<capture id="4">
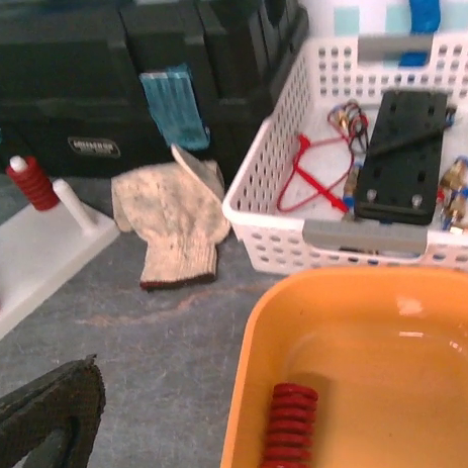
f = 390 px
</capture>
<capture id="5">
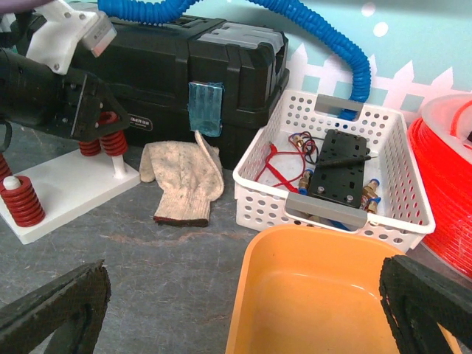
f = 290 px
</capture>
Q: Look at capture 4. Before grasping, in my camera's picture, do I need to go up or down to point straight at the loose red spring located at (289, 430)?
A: It's down.
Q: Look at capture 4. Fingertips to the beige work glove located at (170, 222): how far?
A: Approximately 27.3cm.
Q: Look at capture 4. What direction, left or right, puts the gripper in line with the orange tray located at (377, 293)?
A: Confirmed: right.
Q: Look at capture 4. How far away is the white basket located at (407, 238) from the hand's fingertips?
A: 17.2cm.
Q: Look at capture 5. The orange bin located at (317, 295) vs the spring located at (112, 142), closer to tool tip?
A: the orange bin
